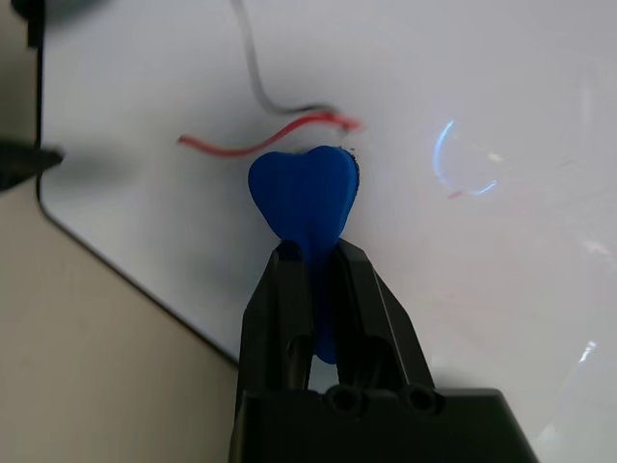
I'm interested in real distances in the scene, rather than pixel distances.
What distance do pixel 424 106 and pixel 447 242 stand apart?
53 mm

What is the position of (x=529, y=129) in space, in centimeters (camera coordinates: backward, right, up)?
(-13.1, 7.9, 3.5)

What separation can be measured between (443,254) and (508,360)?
0.051 meters

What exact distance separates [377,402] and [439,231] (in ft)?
0.326

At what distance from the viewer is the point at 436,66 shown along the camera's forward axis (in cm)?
13.8

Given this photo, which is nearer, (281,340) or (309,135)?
(281,340)

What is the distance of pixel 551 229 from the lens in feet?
0.446

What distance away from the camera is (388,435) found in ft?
0.197

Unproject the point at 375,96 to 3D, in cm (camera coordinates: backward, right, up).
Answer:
(-14.8, 2.8, 5.2)

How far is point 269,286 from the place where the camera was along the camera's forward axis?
10.3 cm

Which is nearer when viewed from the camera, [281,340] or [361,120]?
[281,340]

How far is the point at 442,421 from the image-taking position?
6.3cm

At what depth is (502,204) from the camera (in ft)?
0.458

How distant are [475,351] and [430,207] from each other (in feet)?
0.206

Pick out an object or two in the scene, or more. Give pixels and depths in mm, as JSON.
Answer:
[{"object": "small bright blue eraser block", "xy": [304, 188], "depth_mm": 124}]

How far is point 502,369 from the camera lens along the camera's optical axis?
15.4 centimetres

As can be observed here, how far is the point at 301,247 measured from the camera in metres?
0.125
